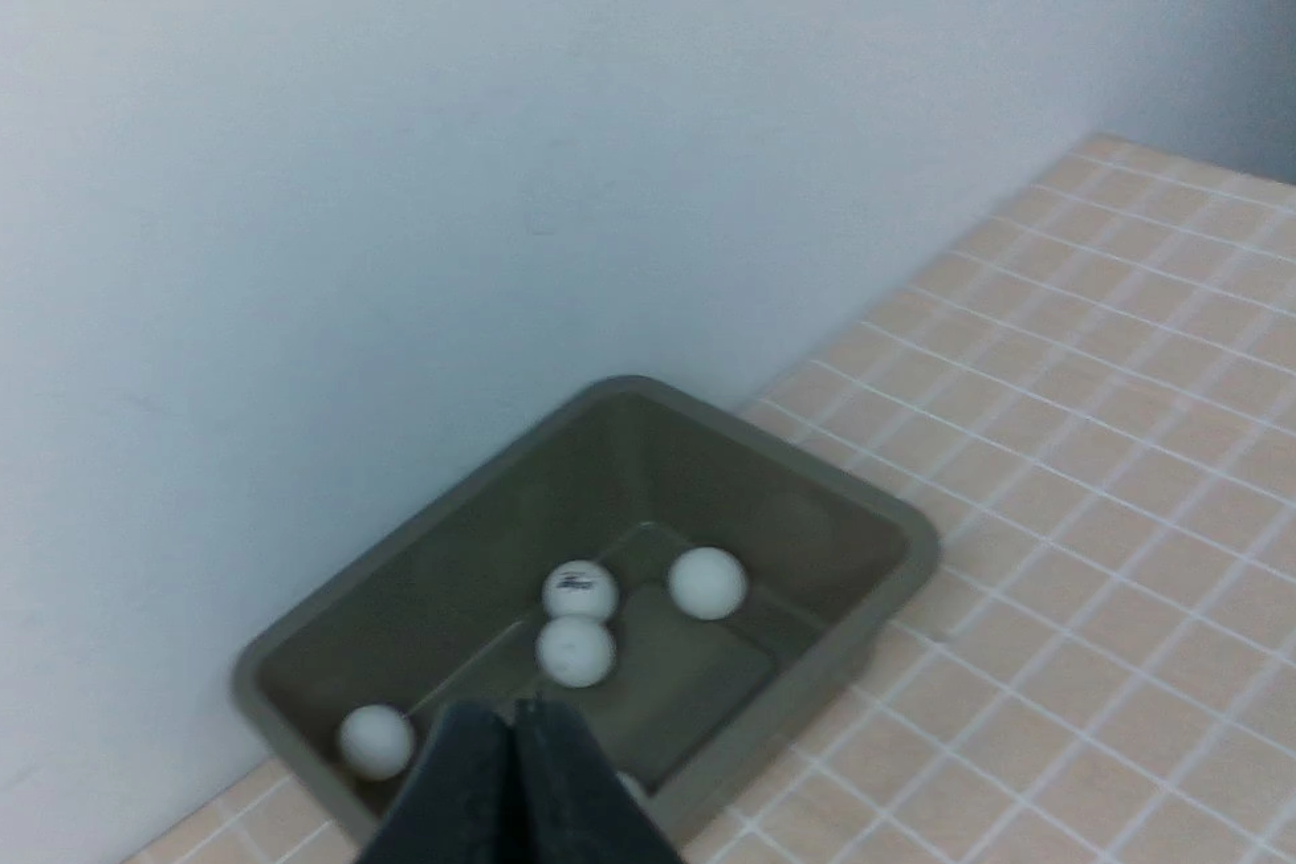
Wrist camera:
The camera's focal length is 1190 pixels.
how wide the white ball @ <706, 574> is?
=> About 4.2 centimetres.
